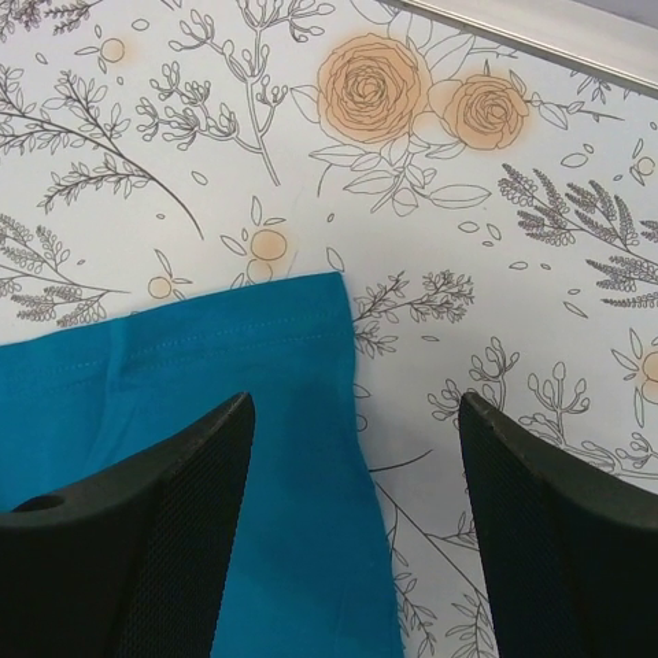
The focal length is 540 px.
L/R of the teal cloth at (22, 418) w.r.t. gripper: Left.
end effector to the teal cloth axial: 0.019 meters.
